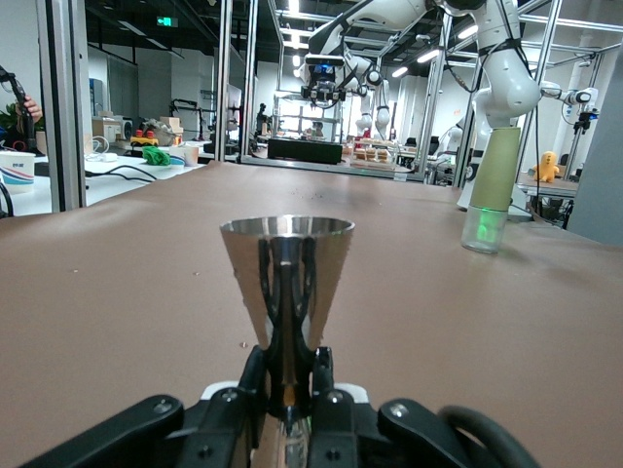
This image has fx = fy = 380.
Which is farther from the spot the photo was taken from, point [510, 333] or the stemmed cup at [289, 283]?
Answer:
point [510, 333]
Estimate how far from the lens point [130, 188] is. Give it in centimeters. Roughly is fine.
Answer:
approx. 104 cm
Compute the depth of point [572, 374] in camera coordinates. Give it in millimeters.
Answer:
approx. 340 mm
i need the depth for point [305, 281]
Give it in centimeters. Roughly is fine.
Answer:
approx. 11 cm
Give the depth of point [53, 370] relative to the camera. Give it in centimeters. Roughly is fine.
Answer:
approx. 27 cm
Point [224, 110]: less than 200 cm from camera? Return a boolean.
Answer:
true
